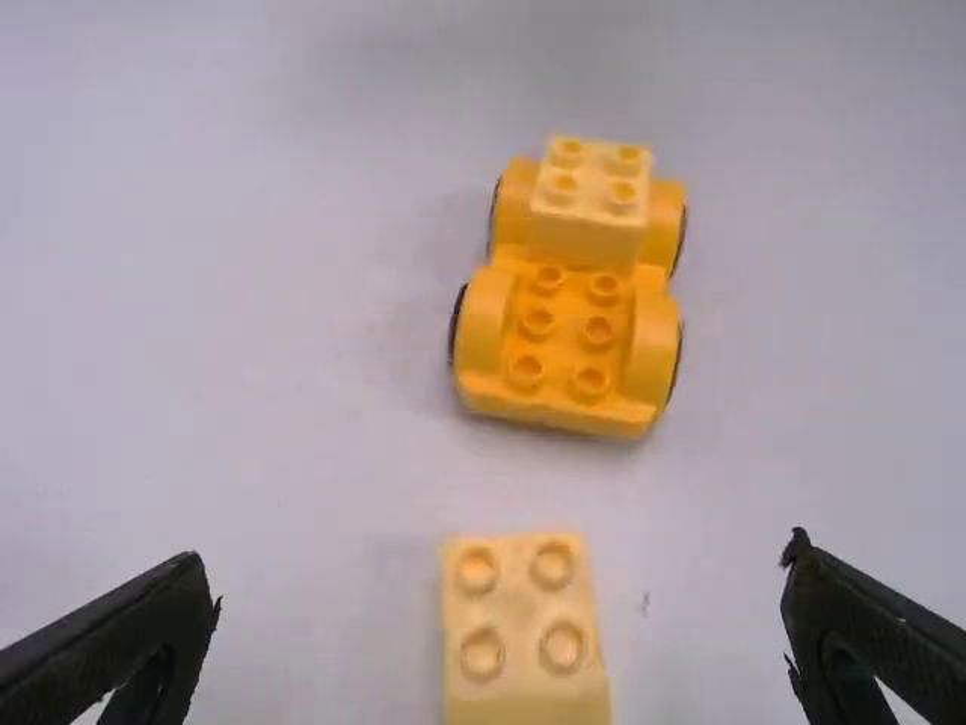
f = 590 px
Along the approach direction, how far must the gripper still advance to reach the pale yellow block at <586, 227>?
A: 4.5 centimeters B: 9.1 centimeters
Answer: B
How far is the pale yellow block at <586, 227> laterally from where the fingertips are?
A: left by 2.4 centimeters B: right by 2.4 centimeters
Answer: B
